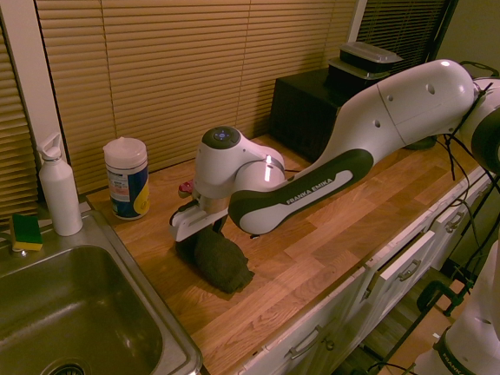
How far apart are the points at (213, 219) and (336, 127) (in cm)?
36.3
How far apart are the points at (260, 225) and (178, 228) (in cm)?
20.5
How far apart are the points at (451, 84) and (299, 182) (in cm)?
24.8
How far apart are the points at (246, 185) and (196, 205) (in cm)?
16.4
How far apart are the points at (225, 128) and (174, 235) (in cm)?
26.4
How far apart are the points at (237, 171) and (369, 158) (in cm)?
24.1
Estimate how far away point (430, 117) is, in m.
0.490
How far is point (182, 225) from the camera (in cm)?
72.0
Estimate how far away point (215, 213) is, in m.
0.786
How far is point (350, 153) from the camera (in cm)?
52.3
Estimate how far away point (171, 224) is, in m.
0.739
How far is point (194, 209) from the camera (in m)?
0.730
